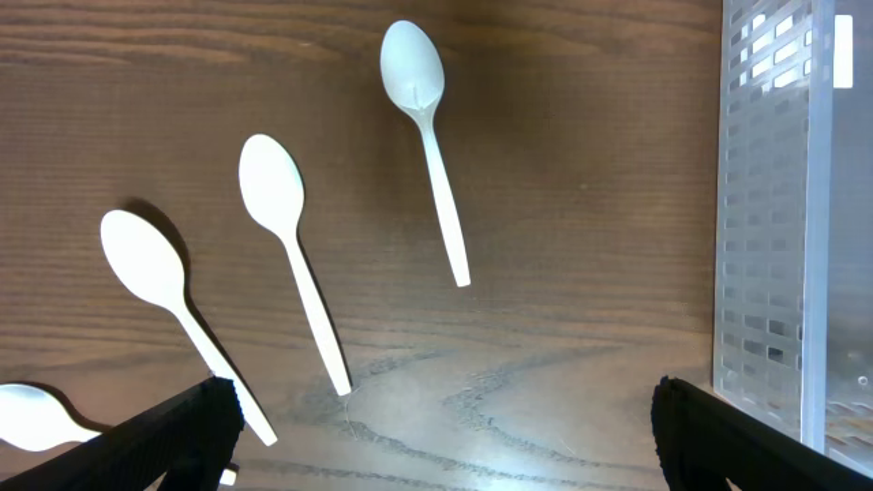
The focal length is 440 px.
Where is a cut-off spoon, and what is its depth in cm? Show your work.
Pixel: (30, 415)
Opposite edges: (50, 392), (50, 448)
Span in pixels = 448 - 392 = 56 px
Real span ≈ 3.5 cm
Distance from the camera = focal length · real span / span in pixels = 440 · 3.5 / 56 = 27.5 cm
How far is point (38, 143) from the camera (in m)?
0.28
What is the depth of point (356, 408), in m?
0.27
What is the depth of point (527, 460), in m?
0.27
